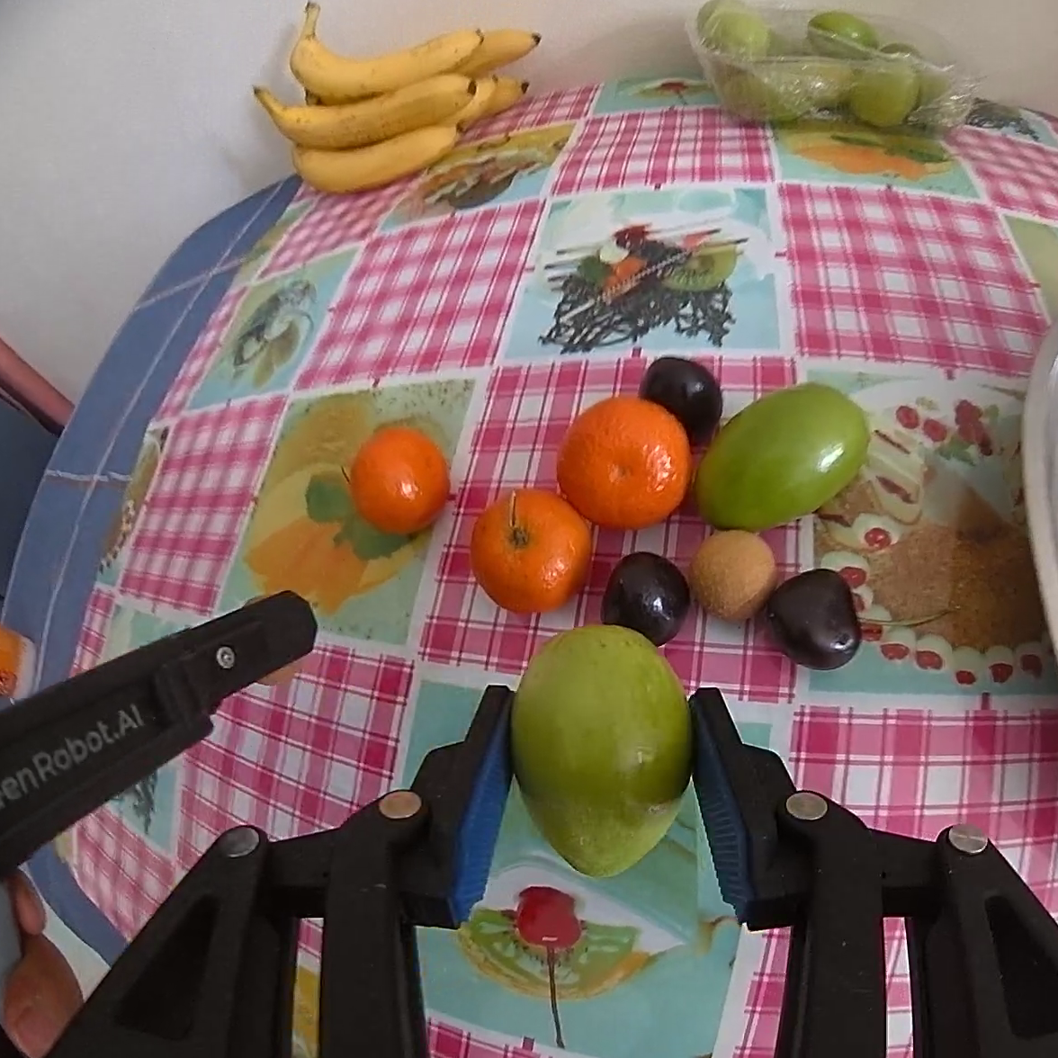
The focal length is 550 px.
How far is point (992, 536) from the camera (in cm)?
14.8
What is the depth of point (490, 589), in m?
0.16
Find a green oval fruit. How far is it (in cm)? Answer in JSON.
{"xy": [793, 451], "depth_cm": 14.4}
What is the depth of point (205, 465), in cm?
26.0
